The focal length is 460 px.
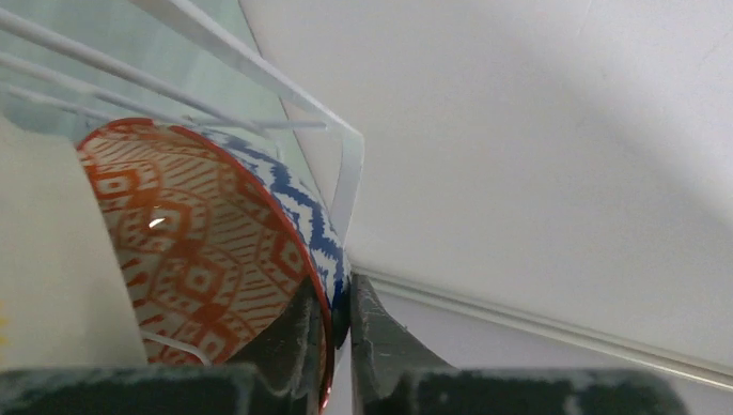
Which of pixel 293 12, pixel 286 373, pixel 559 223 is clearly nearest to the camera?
pixel 286 373

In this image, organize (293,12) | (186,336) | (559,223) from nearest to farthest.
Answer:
(186,336) < (293,12) < (559,223)

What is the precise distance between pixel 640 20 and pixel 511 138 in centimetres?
12.3

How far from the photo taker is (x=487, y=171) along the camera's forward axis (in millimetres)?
393

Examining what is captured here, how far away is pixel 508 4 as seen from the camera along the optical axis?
0.782 ft

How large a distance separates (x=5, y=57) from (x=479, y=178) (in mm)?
340

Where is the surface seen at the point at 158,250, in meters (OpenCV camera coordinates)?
(-0.075, 0.016, 0.162)

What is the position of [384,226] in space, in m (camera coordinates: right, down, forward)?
(0.021, 0.024, 0.586)

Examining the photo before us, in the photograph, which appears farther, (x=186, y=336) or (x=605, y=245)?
(x=605, y=245)

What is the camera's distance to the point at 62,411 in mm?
30

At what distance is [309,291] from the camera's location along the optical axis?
118 mm

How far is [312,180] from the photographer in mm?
495

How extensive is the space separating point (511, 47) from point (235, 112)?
175 millimetres

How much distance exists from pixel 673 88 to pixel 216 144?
0.248 metres

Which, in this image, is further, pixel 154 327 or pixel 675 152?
pixel 675 152

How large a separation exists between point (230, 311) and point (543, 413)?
0.143 meters

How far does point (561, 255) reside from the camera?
0.507 m

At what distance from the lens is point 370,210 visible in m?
0.550

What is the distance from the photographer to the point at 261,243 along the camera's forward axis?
0.519ft

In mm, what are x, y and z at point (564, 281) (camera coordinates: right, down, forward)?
(246, 93, 580)

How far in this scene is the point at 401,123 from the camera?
363 mm

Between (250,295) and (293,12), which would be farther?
(293,12)

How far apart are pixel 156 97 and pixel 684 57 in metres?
0.265
